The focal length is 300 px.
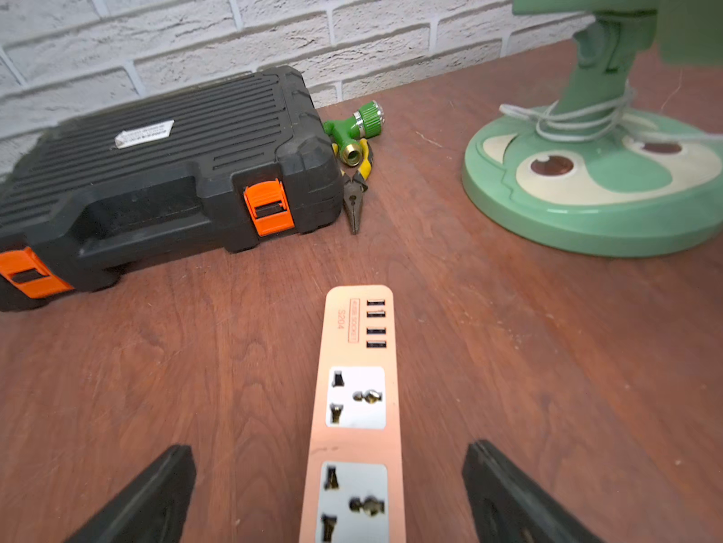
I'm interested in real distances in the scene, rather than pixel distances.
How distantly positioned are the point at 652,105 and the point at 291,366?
504 millimetres

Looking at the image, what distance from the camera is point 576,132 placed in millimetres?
304

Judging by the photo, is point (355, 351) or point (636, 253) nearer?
point (355, 351)

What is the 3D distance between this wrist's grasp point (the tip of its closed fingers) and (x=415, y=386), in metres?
0.12

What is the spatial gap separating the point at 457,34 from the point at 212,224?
533 mm

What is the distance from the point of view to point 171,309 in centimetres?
25.9

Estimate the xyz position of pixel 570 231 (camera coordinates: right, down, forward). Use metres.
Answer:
(0.162, -0.029, 0.256)

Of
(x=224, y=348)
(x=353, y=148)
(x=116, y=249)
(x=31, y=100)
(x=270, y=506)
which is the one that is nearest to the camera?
(x=270, y=506)

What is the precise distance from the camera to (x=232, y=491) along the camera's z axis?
0.564 feet

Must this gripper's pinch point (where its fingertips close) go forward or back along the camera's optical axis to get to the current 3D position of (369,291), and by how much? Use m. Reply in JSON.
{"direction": "forward", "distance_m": 0.123}

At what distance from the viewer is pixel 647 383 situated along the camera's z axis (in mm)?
199

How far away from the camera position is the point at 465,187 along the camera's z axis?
0.33m

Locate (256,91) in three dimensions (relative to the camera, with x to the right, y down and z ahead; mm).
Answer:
(-132, -208, 368)

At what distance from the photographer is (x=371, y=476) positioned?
146 mm

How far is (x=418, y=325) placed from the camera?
0.23m

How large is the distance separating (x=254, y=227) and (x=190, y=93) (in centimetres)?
24.7

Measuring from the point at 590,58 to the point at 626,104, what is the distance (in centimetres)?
5.4

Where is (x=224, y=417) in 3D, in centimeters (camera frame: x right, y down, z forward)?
(-9.5, 9.4, 19.9)

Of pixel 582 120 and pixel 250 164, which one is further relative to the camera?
pixel 582 120

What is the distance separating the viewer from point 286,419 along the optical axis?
0.20 meters

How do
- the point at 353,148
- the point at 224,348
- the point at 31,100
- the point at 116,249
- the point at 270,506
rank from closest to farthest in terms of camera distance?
the point at 270,506 < the point at 224,348 < the point at 116,249 < the point at 353,148 < the point at 31,100

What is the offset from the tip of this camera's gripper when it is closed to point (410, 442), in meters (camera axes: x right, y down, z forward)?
(0.037, 0.043, 0.088)

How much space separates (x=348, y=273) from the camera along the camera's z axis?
10.64 inches

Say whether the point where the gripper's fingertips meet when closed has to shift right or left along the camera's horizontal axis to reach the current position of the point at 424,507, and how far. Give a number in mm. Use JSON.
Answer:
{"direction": "right", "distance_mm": 42}

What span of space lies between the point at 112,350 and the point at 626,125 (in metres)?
0.50

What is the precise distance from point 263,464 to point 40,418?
18.5 centimetres

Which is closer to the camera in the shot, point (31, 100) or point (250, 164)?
point (250, 164)
